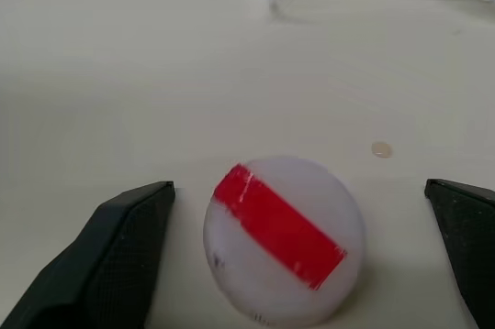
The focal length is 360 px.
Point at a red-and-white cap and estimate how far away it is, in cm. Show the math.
Position in the image: (285, 237)
Edge pixels: (284, 157), (284, 327)
Size in pixels = 327 - 157 = 170 px
Physical size ≈ 4.0 cm
Depth = focal length * physical size / size in pixels = 360 * 4.0 / 170 = 8.5 cm
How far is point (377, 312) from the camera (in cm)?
8.5
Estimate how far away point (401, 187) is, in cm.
10.5
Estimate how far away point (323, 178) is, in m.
0.091
